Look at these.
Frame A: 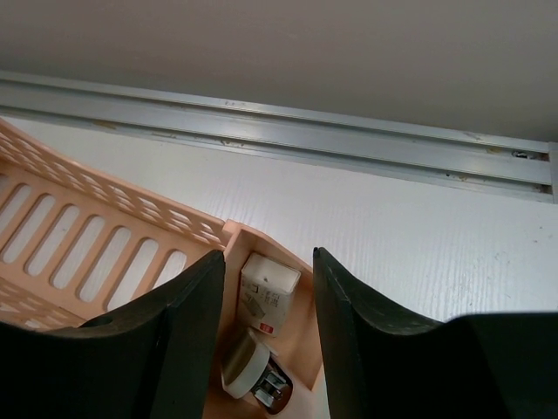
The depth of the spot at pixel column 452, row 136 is 29.6 centimeters.
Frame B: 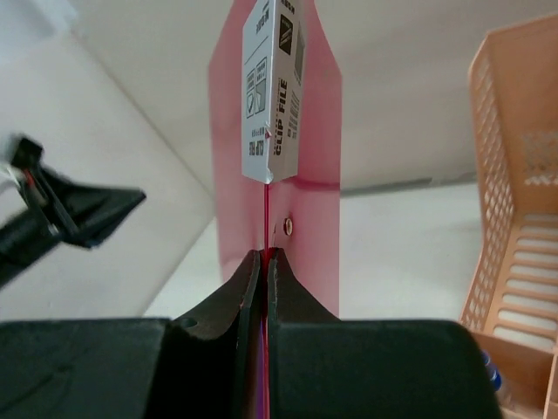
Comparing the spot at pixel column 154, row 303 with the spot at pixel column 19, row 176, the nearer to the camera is the spot at pixel column 19, row 176.
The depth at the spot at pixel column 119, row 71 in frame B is 81.4 centimeters.
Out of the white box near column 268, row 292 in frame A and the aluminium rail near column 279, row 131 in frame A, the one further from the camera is the aluminium rail.
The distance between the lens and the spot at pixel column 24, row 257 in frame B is 38.5 centimeters.
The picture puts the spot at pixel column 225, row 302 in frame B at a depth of 8.8 centimeters.
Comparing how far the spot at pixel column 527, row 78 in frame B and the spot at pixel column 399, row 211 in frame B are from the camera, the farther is the spot at pixel column 399, row 211 in frame B.
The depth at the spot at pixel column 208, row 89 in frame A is 33.8 centimeters.
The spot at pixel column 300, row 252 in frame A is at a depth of 25.0 centimeters.
